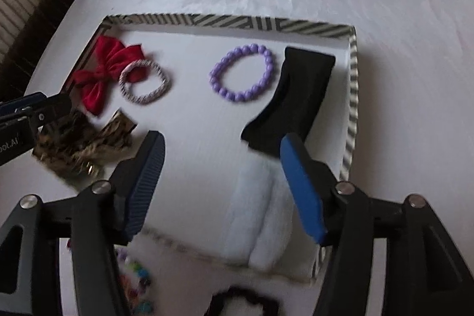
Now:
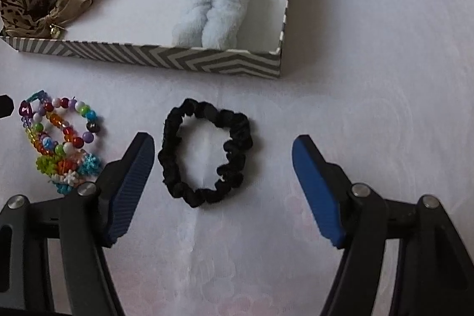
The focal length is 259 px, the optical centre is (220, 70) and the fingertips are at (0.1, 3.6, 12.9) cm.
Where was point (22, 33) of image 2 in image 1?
[58, 168]
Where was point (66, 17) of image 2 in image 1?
[103, 158]
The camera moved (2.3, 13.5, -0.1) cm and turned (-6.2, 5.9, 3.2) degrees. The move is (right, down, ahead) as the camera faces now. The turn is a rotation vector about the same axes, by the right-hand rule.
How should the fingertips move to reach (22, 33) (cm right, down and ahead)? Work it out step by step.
Same point in image 1: (58, 168)
Lens distortion: too large to triangulate
Depth by eye ≈ 22.1 cm
Right of the camera ≈ -21.9 cm
Down from the camera ≈ -4.1 cm
Offset = (right, down, depth) − fingertips = (-21.9, -4.1, 22.1) − (0.1, 3.6, 12.9) = (-22.0, -7.7, 9.2) cm
Between the fingers? no
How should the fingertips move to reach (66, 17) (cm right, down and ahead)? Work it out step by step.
Same point in image 1: (103, 158)
Lens distortion: too large to triangulate
Depth by eye ≈ 24.4 cm
Right of the camera ≈ -16.9 cm
Down from the camera ≈ -5.9 cm
Offset = (right, down, depth) − fingertips = (-16.9, -5.9, 24.4) − (0.1, 3.6, 12.9) = (-17.0, -9.5, 11.5) cm
Between the fingers? no
